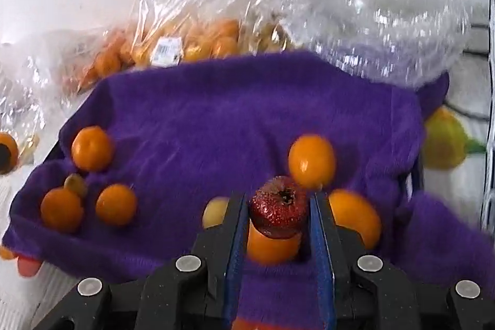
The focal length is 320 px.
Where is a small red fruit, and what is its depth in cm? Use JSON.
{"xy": [279, 203], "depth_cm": 11.2}
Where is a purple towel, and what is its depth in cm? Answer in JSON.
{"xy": [198, 132], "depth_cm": 28.6}
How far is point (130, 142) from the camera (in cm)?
29.8
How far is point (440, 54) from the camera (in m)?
0.218
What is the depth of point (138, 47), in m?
0.420
